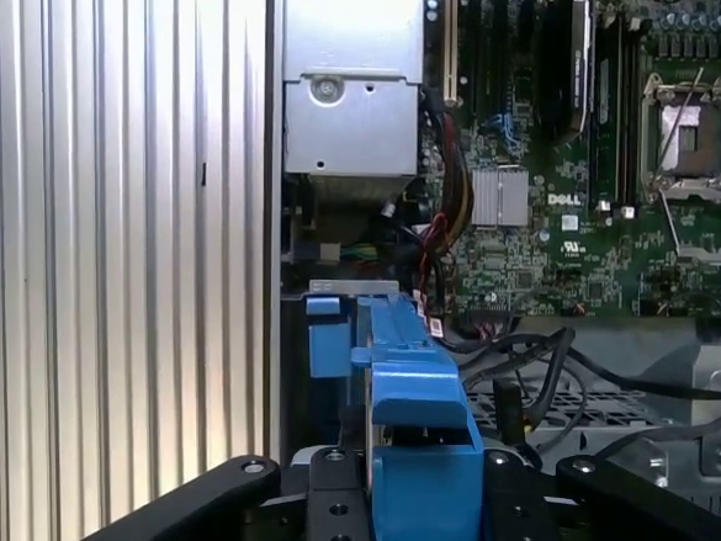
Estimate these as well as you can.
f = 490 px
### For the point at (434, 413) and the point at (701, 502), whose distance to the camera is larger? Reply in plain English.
The point at (701, 502) is further away.

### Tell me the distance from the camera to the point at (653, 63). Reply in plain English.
Close to 0.385 m.

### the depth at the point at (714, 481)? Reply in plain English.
0.312 m from the camera.

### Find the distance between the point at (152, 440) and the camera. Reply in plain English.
Approximately 0.387 m.

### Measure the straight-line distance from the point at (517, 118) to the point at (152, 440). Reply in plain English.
Roughly 0.385 m.

